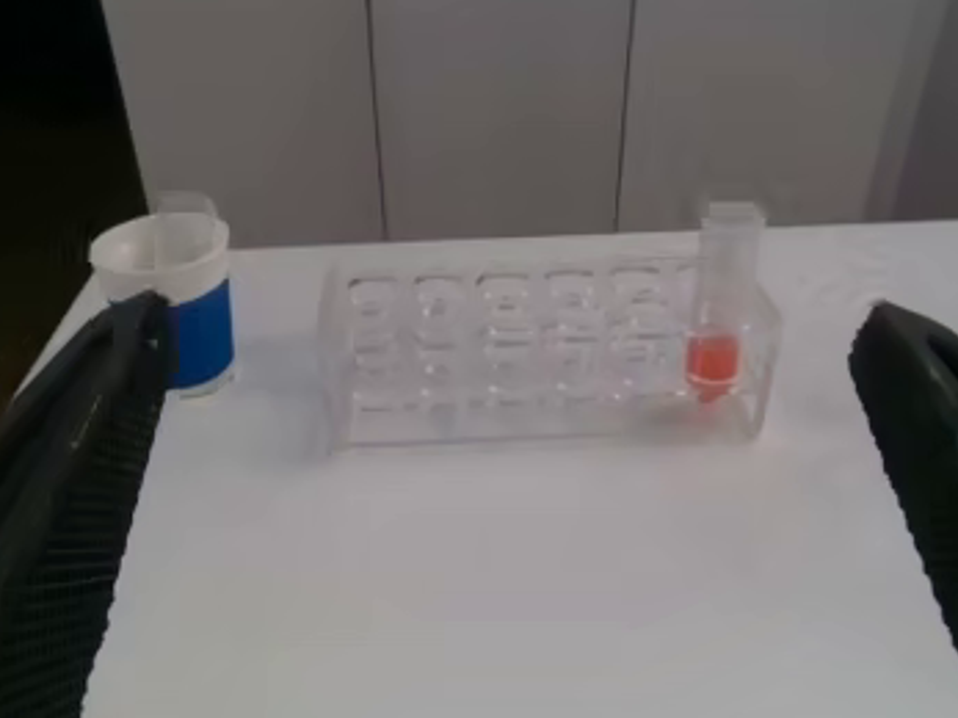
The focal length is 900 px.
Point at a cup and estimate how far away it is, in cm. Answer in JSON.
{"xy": [158, 252], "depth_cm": 51.9}
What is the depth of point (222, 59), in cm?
123.7
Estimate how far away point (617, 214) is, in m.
1.52
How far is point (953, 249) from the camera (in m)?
0.64
